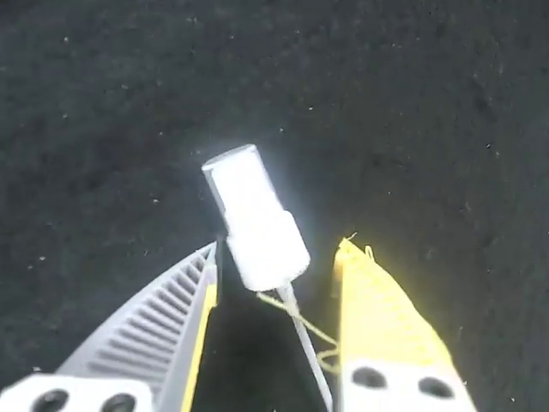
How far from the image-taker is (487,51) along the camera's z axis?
0.166 meters

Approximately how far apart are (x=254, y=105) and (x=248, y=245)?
0.157 ft

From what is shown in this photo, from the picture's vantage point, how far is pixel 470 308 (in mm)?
178

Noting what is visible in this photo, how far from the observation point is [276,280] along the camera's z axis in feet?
0.365

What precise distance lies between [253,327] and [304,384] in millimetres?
33

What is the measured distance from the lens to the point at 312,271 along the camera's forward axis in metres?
0.144

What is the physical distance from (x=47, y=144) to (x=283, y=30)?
81 millimetres

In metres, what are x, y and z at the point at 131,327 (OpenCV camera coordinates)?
(-0.031, 0.029, 0.091)

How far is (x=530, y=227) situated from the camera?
0.188 metres

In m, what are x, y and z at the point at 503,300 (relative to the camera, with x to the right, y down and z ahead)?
(0.113, 0.047, 0.186)

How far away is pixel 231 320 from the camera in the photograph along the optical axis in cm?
13.5

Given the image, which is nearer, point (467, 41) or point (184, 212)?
point (184, 212)

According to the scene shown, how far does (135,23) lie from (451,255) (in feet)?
0.496

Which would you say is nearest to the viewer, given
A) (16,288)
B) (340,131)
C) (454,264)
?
(16,288)

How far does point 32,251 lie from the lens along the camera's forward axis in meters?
0.110

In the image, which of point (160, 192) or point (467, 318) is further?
point (467, 318)

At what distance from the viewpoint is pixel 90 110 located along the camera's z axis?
0.111 metres

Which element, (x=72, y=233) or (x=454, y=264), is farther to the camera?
(x=454, y=264)

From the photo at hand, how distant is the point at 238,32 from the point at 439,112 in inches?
3.49

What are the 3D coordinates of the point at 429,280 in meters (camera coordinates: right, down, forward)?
(0.070, 0.033, 0.167)

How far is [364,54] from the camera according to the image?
0.143 metres

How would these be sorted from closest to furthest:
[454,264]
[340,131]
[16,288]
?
[16,288], [340,131], [454,264]

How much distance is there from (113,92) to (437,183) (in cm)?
12.8
